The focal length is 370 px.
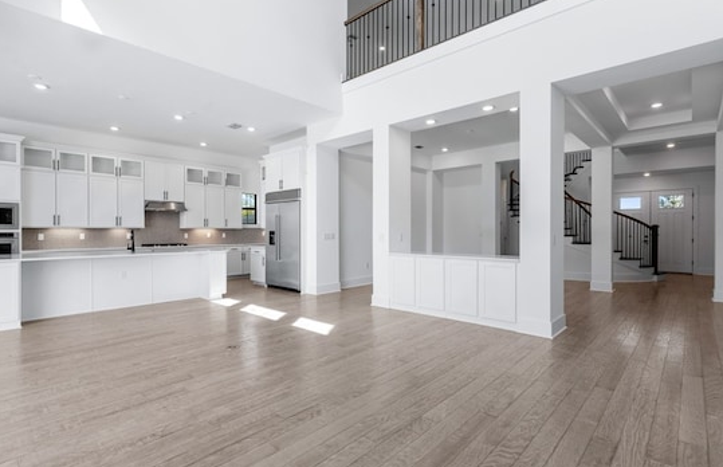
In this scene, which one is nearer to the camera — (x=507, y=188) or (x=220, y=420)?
(x=220, y=420)

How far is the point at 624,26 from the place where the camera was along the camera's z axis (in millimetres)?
3853

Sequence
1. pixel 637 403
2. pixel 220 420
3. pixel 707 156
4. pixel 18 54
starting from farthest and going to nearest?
pixel 707 156 > pixel 18 54 > pixel 637 403 > pixel 220 420

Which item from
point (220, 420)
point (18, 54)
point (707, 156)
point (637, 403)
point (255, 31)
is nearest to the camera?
point (220, 420)

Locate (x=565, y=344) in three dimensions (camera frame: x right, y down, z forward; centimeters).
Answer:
(211, 116, 405)

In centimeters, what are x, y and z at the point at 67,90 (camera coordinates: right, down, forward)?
(-408, -198, 493)

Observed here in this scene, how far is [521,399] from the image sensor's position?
2.71 m

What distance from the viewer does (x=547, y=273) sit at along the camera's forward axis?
14.1ft

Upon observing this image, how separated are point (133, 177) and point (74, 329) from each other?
4341 millimetres

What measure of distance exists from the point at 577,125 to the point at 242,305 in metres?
6.26

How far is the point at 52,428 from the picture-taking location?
7.02 feet

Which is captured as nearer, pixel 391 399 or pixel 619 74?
pixel 391 399

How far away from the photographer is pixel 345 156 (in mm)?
7683

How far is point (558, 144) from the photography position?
451 centimetres

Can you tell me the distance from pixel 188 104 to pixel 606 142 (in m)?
7.78

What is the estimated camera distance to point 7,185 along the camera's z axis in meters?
6.02

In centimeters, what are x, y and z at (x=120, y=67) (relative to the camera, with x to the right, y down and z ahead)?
(-288, -197, 427)

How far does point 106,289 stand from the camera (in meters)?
5.40

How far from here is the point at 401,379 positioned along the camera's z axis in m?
3.02

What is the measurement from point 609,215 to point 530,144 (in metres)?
4.53

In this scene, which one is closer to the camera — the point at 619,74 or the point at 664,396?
the point at 664,396

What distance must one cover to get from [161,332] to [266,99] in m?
3.54

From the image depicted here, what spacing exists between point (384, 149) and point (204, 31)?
9.52 feet
